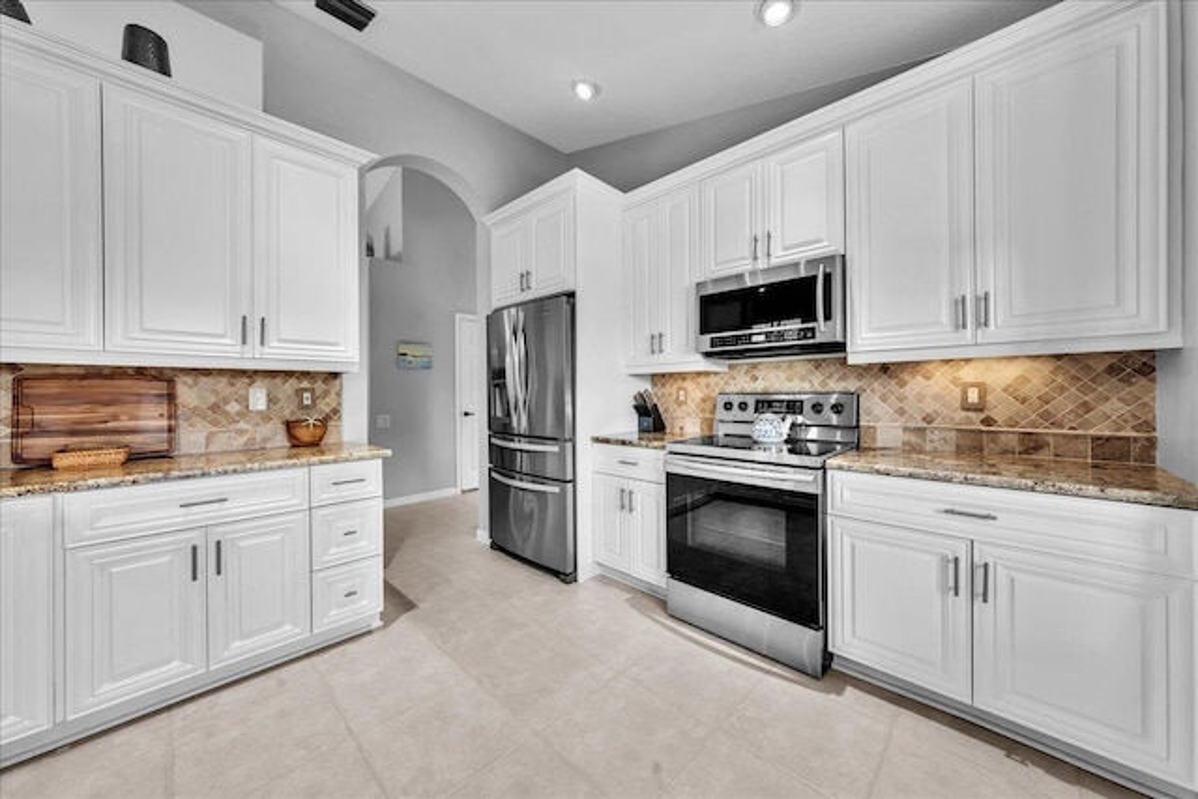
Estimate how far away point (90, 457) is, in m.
1.950
